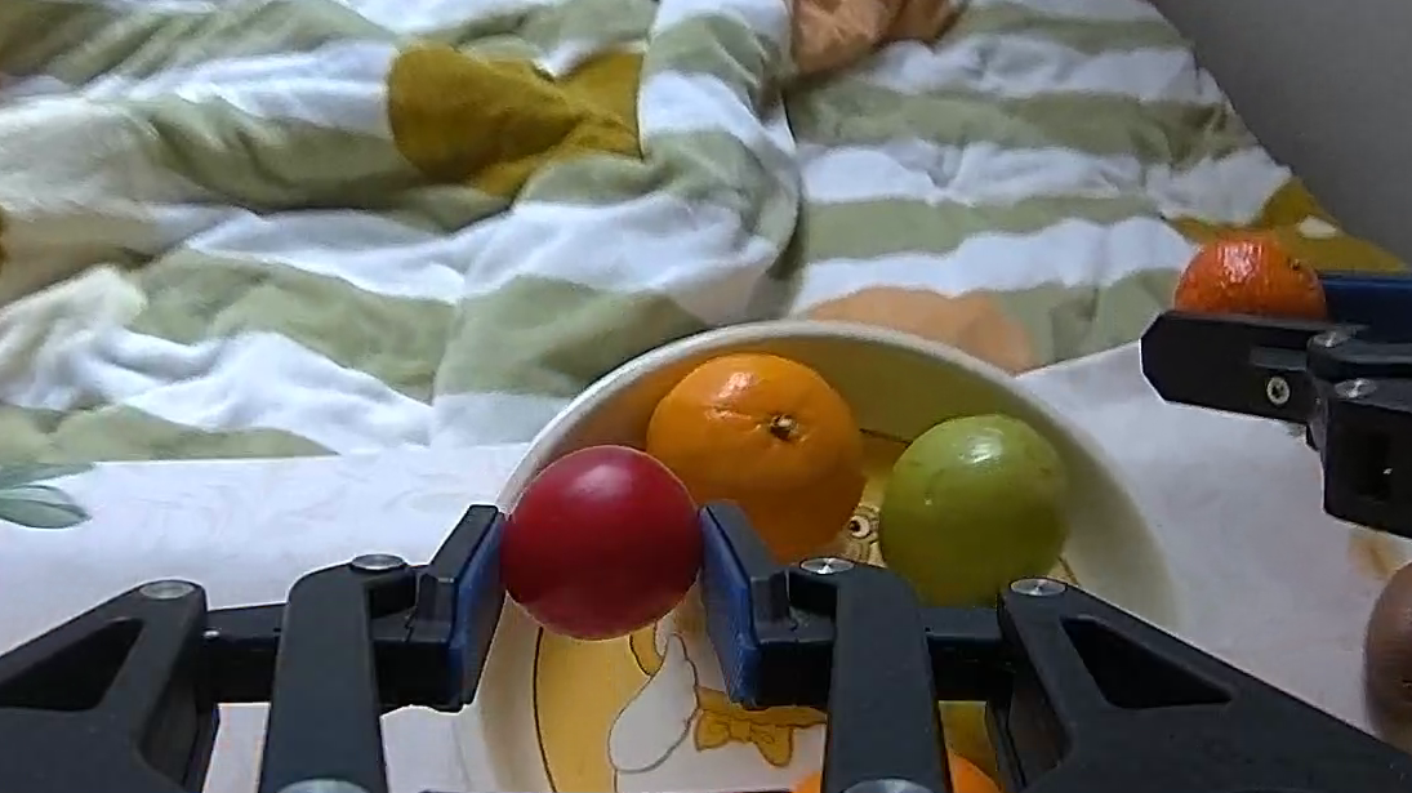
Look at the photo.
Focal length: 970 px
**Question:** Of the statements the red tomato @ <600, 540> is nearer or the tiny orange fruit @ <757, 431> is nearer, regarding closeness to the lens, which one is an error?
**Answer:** The tiny orange fruit is nearer

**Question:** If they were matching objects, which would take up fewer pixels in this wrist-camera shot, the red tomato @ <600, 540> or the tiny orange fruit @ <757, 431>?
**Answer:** The tiny orange fruit

